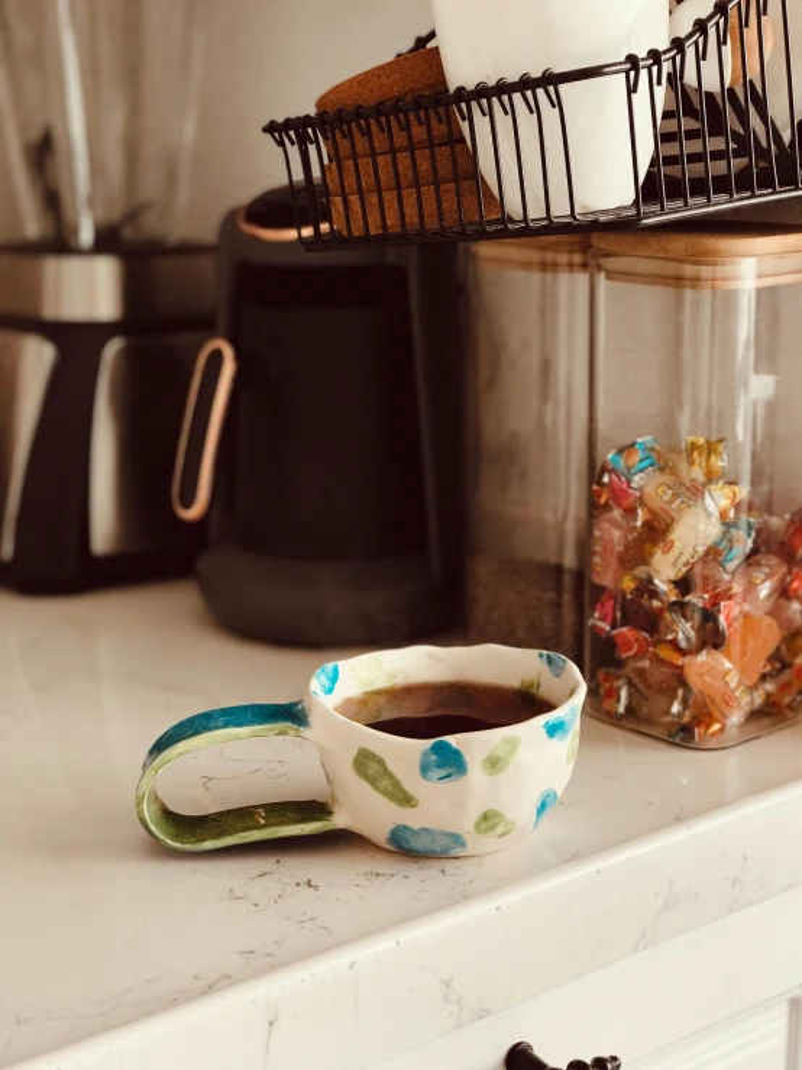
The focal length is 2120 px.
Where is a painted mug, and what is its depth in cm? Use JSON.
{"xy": [393, 768], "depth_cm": 74.9}
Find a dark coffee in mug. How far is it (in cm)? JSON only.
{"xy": [442, 710], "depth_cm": 81.5}
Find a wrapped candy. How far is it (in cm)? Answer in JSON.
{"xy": [720, 688], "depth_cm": 87.2}
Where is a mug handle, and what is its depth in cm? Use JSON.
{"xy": [241, 815], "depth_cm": 77.6}
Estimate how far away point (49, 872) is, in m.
0.77
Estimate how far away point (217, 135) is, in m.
1.22
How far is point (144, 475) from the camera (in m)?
1.14
